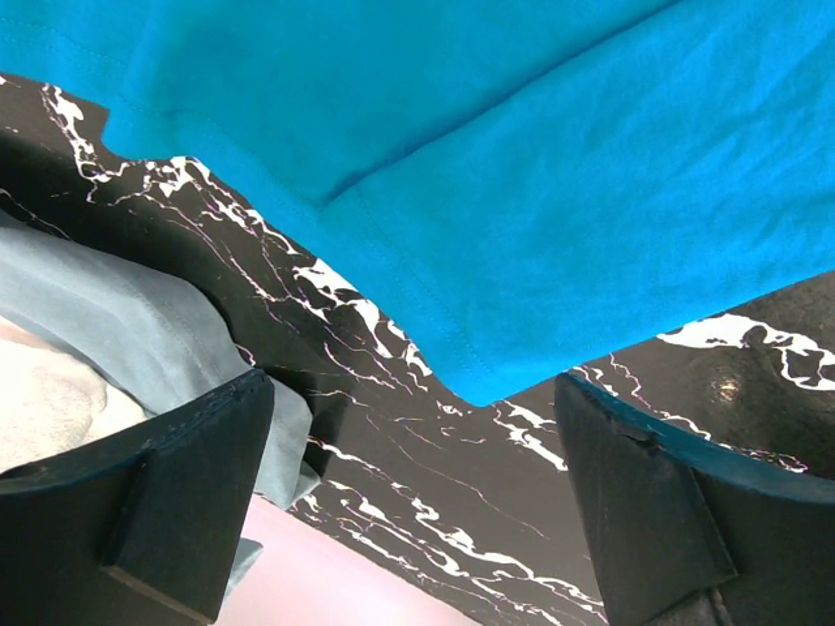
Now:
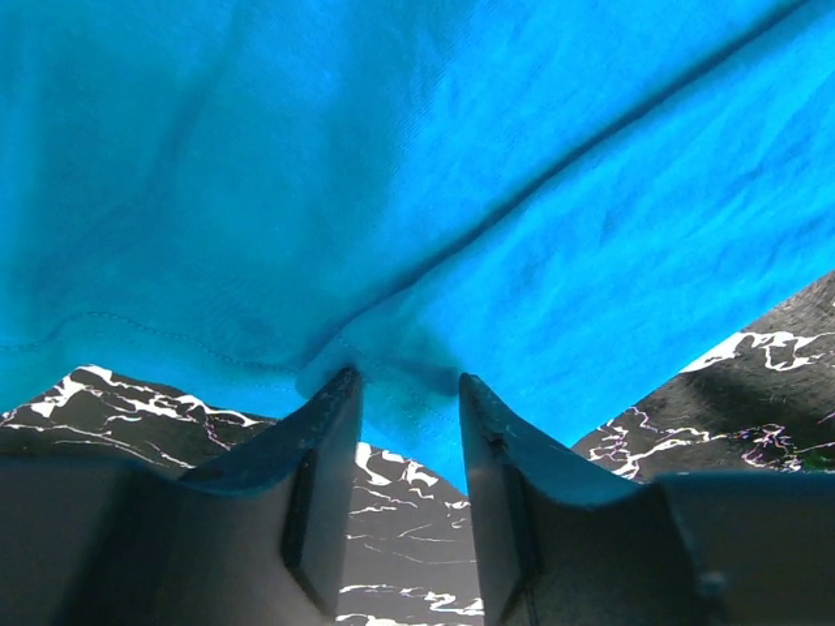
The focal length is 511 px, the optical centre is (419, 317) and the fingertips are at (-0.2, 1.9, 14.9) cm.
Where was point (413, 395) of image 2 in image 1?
[403, 261]
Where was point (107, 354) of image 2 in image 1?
[206, 153]
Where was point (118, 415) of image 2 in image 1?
[208, 211]
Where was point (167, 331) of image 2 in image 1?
[244, 145]
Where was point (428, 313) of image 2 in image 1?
[426, 184]
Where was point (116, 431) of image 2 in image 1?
[206, 225]
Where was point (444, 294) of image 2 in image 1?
[440, 169]
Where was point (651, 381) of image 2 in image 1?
[632, 330]
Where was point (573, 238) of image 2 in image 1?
[557, 143]
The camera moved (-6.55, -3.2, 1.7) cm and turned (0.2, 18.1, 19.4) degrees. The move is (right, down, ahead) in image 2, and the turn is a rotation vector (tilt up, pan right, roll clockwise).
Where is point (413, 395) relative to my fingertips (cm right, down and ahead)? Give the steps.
Match in image 1: (403, 261)
Lens distortion: small
Without the rotation = (403, 261) rotated by (-0.2, -18.1, -19.4) degrees = (218, 297)
Parallax in x = 218 - 413 = -195 px
Pixels from centre = 218 - 419 = -201 px
Depth = (focal length * move right - pixels from centre * move ahead) / parallax = (511 * (-6.55) - (-201) * 1.7) / (-195) = (-3347.05 - (-341.7)) / (-195) = -3005.35 / (-195) = 15.4 cm
Right of the camera = (x - centre x) * depth / focal length = (413 - 419) * 15.4 / 511 = -0.2 cm
Down from the camera = (y - centre y) * depth / focal length = (395 - 317) * 15.4 / 511 = 2.4 cm
From the fingertips = (right, down, depth) - fingertips = (-0.2, 2.4, 15.4) - (-0.2, 1.9, 14.9) = (0.0, 0.5, 0.5) cm
If I closed now, would that point be between the fingertips? yes
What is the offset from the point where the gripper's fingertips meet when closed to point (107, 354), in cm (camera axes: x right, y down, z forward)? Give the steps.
Match in image 1: (206, 153)
Lens distortion: small
Without the rotation = (206, 153) rotated by (-0.2, -18.1, -19.4) degrees = (-76, 247)
Parallax in x = -76 - 107 = -183 px
Pixels from centre = -76 - 419 = -495 px
Depth = (focal length * move right - pixels from centre * move ahead) / parallax = (511 * (-6.55) - (-495) * 1.7) / (-183) = (-3347.05 - (-841.5)) / (-183) = -2505.55 / (-183) = 13.7 cm
Right of the camera = (x - centre x) * depth / focal length = (107 - 419) * 13.7 / 511 = -8.4 cm
Down from the camera = (y - centre y) * depth / focal length = (354 - 317) * 13.7 / 511 = 1.0 cm
From the fingertips = (right, down, depth) - fingertips = (-8.4, 1.0, 13.7) - (-0.2, 1.9, 14.9) = (-8.2, -0.9, -1.2) cm
If I closed now, would that point be between the fingertips? no
